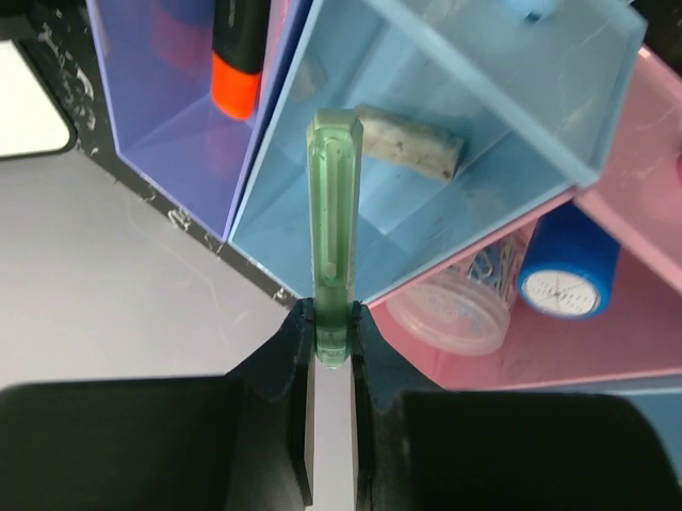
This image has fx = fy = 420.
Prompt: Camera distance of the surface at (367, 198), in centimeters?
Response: 24.7 centimeters.

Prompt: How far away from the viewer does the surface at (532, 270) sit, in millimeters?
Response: 132 millimeters.

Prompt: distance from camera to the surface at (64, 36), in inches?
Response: 11.6 inches.

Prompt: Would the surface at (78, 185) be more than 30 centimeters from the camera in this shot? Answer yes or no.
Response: Yes.

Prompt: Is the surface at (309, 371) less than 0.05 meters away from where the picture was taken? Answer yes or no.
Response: No.

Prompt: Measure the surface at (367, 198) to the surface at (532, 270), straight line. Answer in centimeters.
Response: 13.0 centimeters.

